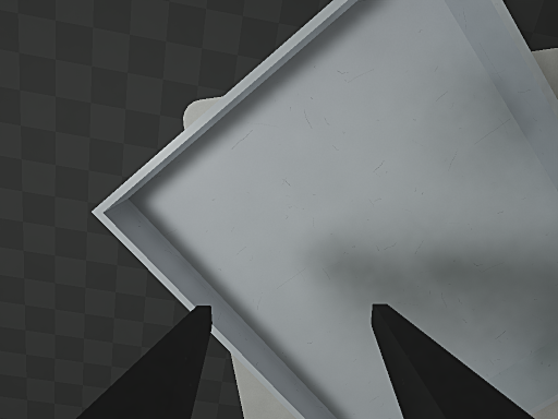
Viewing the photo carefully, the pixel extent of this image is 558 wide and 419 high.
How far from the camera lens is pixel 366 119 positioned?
20.1 centimetres

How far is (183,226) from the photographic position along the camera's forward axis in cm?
21.8

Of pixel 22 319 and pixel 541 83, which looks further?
pixel 22 319

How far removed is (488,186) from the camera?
0.212 metres

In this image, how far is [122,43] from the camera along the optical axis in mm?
192

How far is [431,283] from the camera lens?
0.230 metres

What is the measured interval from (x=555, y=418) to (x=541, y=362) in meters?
0.071

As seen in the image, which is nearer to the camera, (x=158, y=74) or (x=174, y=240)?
(x=158, y=74)

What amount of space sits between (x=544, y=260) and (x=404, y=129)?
131 millimetres

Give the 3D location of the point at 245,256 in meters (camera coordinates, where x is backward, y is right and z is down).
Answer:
(-0.224, -0.022, 0.031)

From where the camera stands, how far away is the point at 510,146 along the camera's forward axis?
0.676 ft

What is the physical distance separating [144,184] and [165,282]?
0.061 metres

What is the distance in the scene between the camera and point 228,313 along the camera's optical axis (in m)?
0.224

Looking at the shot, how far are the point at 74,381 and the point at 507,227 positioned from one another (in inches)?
12.59

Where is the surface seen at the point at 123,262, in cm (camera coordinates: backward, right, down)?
(-22.7, -10.3, 3.5)

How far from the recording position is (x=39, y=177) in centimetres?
21.2

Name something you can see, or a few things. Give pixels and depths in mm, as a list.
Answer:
- tray [367,205]: 215 mm
